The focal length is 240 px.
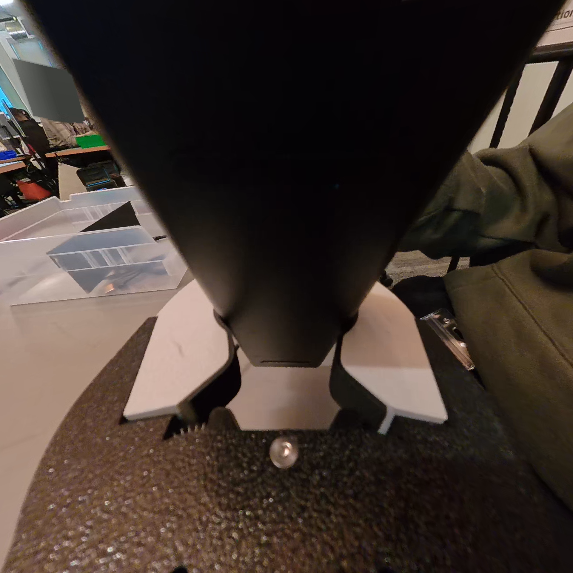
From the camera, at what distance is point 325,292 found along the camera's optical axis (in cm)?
6.8

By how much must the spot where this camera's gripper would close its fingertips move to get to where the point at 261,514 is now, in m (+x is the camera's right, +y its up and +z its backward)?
(-0.004, -0.050, 0.102)

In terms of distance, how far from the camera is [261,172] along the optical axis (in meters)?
0.04

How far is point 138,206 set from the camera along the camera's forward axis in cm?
46.5

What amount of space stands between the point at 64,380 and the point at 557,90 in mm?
925

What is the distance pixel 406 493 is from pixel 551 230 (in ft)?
1.14

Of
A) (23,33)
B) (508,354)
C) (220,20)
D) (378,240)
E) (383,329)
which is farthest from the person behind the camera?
(23,33)

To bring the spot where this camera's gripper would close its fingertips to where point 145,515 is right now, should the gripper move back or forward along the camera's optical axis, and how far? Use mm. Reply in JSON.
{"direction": "back", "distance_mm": 102}

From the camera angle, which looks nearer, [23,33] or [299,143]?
[299,143]

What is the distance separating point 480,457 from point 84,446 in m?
0.09

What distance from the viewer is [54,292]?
0.34 meters

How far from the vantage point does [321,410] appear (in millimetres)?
190

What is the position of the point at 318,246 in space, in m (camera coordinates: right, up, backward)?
(0.007, 0.009, -0.053)

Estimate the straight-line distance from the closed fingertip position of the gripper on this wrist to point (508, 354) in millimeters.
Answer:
206

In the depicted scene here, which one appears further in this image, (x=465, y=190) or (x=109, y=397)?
(x=465, y=190)

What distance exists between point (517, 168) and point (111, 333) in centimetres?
49.5

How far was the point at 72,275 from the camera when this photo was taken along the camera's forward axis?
0.32 meters

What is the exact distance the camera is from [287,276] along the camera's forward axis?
0.202ft

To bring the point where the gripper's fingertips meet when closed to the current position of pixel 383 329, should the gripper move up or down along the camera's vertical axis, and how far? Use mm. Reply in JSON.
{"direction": "down", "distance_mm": 26}

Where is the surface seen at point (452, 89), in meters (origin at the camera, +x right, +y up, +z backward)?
(0.021, 0.025, -0.030)

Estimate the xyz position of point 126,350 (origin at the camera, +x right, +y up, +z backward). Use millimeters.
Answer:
(-51, -20, -76)

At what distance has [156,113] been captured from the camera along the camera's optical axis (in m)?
0.03

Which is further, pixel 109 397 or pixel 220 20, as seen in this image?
pixel 109 397

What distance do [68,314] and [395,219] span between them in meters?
0.43

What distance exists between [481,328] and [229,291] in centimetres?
26.4

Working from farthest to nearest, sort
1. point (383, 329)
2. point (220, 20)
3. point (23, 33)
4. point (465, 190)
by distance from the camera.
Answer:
point (23, 33)
point (465, 190)
point (383, 329)
point (220, 20)

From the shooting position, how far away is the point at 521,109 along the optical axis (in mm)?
1810
